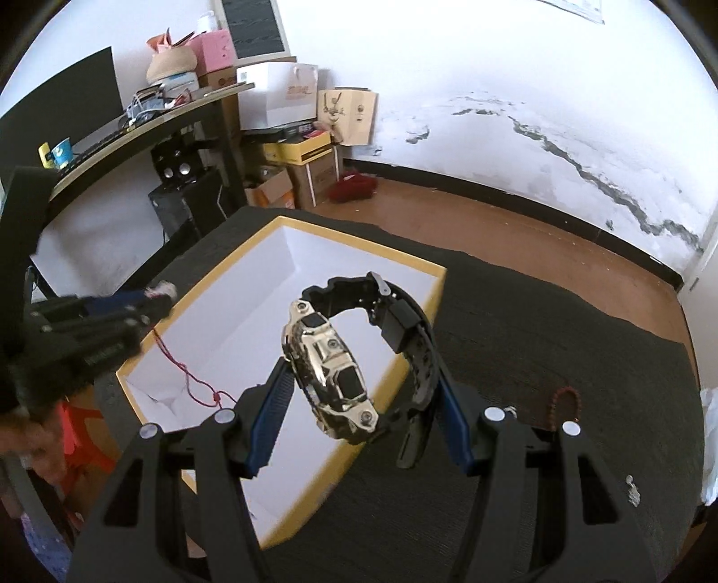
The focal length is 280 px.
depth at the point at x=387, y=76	112.4 cm.
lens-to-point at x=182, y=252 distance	114.9 cm.
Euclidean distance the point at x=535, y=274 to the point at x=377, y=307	117.8 cm.
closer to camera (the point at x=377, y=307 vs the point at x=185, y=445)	The point at x=185, y=445.
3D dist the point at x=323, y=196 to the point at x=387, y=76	77.9 cm.
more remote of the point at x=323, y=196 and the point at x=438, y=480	The point at x=323, y=196.
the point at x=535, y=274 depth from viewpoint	102.6 cm.
